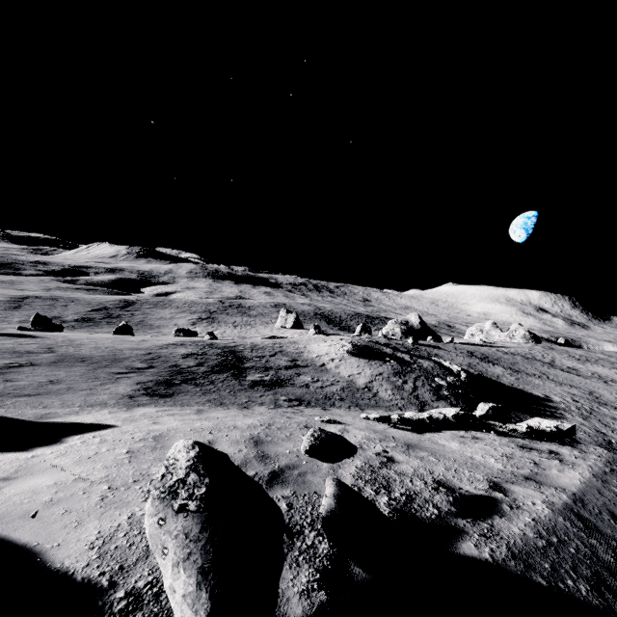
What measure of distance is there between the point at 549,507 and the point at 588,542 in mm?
601

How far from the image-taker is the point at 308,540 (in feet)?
12.9

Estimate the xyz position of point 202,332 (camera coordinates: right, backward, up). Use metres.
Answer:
(-20.32, -59.38, -4.55)

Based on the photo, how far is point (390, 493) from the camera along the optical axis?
17.5ft

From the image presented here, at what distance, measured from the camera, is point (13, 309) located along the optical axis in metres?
52.3

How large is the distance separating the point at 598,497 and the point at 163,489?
296 inches

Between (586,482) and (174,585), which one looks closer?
(174,585)

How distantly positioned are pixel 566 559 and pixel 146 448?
687 cm

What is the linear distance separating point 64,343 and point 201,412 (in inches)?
547

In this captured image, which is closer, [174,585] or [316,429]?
[174,585]

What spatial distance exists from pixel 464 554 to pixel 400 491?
5.45ft

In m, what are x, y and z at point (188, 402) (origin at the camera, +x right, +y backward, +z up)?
(-4.64, -11.92, -3.63)

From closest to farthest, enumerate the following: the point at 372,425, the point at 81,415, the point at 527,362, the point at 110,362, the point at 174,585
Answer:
the point at 174,585 < the point at 81,415 < the point at 372,425 < the point at 110,362 < the point at 527,362

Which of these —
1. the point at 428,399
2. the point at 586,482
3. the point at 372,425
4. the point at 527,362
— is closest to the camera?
the point at 586,482

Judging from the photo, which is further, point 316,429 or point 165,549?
point 316,429

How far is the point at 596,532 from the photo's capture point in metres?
4.86

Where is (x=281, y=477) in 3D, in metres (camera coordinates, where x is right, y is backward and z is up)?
(-0.48, -5.61, -3.07)

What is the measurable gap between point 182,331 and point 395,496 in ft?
145

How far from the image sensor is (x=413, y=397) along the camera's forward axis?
74.7 ft

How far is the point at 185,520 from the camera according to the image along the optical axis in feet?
9.36

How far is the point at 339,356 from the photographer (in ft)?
96.2

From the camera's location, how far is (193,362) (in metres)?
19.2

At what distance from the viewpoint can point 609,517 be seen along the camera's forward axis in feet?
17.4
